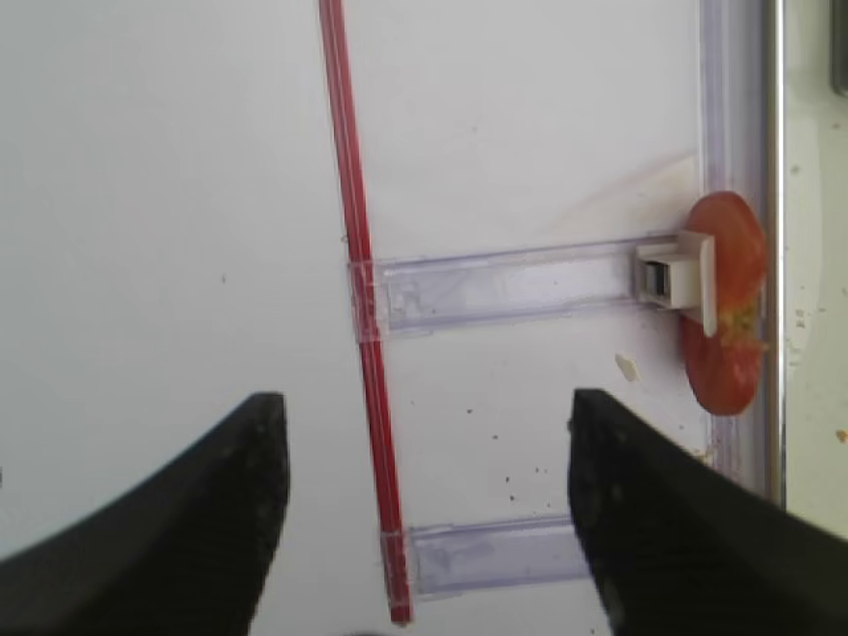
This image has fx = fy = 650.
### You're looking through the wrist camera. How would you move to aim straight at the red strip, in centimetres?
Left 1.8 cm; down 18.5 cm.

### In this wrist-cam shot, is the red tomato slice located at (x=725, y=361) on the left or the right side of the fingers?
Right.

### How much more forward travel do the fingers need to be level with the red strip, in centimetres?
Roughly 15.9 cm.

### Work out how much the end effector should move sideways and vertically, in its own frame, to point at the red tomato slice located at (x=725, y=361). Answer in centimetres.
Right 12.0 cm; down 5.3 cm.

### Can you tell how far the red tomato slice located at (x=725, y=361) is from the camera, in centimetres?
Roughly 26.1 cm.

